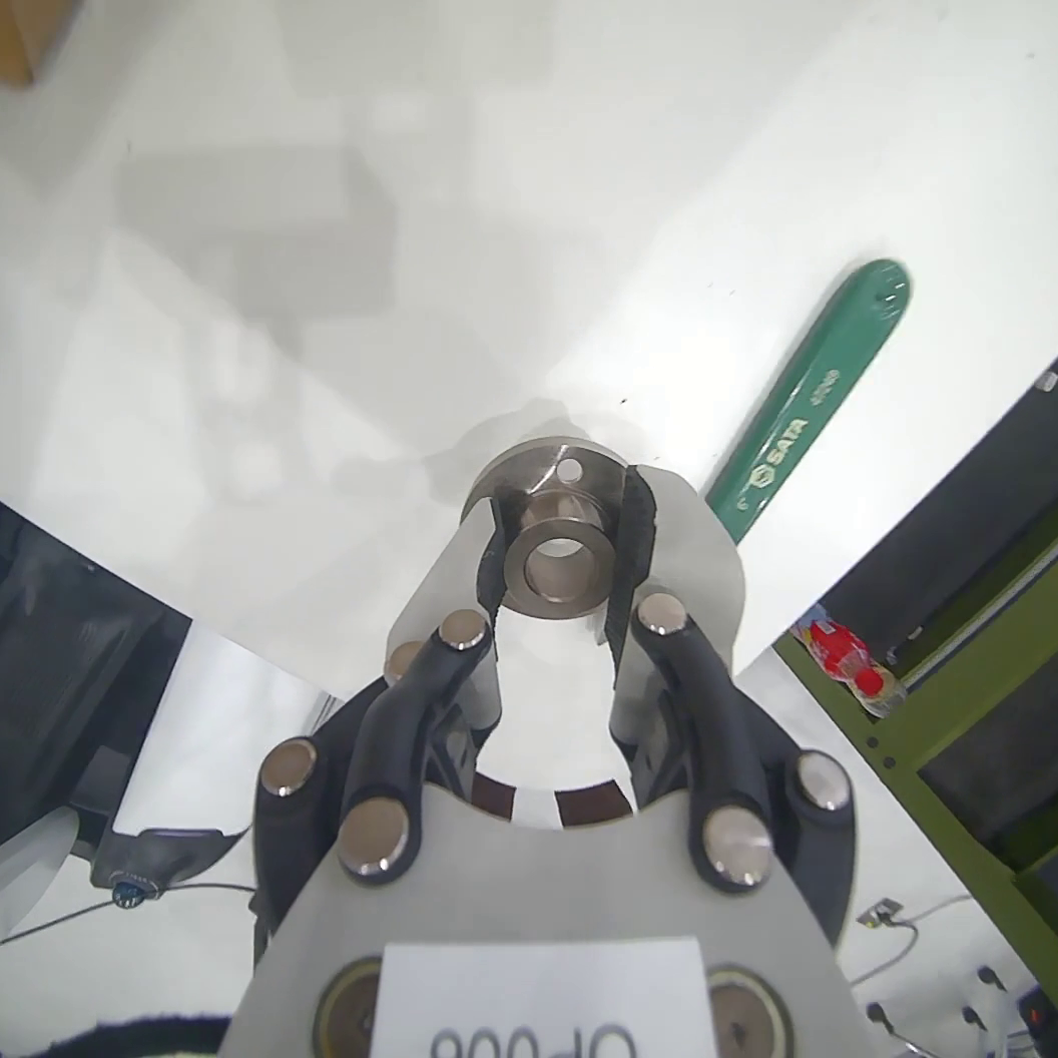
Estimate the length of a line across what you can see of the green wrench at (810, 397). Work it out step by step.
Physical span ≈ 2.1 cm
Edges: (778, 375), (834, 414)
Span in pixels = sqrt((834 - 778)^2 + (414 - 375)^2) = 68 px
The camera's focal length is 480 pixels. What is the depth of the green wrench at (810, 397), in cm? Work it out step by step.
Depth = focal length * physical span / span in pixels = 480 * 2.1 / 68 = 14.8 cm
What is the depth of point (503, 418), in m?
0.153
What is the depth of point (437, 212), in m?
0.132
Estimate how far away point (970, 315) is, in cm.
15.1
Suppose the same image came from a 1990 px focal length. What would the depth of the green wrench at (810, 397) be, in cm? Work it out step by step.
Depth = focal length * physical span / span in pixels = 1990 * 2.1 / 68 = 61.5 cm
